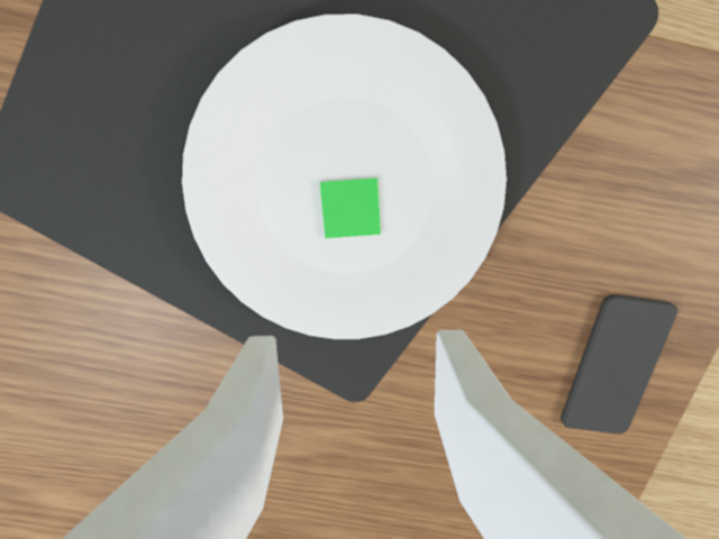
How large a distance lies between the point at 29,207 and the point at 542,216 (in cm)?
43.2

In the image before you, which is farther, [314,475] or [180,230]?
[314,475]

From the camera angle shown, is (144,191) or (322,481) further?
(322,481)

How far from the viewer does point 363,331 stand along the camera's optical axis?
396mm

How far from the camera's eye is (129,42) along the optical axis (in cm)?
33.9

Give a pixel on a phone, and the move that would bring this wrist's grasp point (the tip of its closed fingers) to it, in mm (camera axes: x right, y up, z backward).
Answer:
(617, 363), offset (245, -63, -321)

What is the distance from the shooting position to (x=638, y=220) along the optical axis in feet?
1.287

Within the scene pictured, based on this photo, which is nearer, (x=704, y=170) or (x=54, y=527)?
(x=704, y=170)

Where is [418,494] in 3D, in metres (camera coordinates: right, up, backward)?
(0.064, -0.243, -0.489)

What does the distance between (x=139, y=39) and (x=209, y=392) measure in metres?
0.310

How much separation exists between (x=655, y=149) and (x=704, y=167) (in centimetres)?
4.7

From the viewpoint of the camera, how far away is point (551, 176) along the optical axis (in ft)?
1.241

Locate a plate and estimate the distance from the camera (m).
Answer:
[337,130], 0.358 m

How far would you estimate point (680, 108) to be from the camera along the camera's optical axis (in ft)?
1.188

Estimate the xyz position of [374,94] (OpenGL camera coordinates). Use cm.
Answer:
(1.2, 13.4, -34.8)

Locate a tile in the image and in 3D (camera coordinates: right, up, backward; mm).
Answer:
(351, 208), at (-7, 51, -375)

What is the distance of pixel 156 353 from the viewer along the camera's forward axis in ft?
1.398

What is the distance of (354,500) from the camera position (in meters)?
0.490

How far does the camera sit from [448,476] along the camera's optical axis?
0.481 metres

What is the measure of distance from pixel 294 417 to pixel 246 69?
319mm
